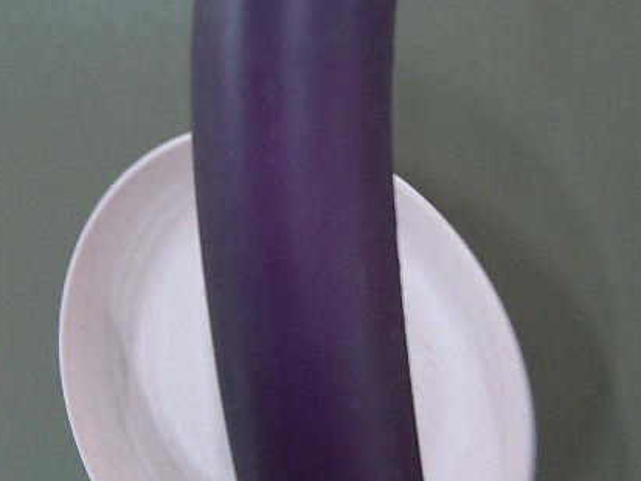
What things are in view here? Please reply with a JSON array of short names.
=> ["purple eggplant", "pale pink oval dish", "grey-green surface"]
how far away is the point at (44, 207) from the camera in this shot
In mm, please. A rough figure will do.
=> 368 millimeters.
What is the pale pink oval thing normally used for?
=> It is a dish, normally used for holding or serving food.
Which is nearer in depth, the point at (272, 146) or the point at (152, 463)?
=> The point at (272, 146).
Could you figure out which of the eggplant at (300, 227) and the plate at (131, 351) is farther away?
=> The plate.
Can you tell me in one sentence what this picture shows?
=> A long, glossy purple eggplant stretches across a pale pink oval dish on a plain grey-green surface.
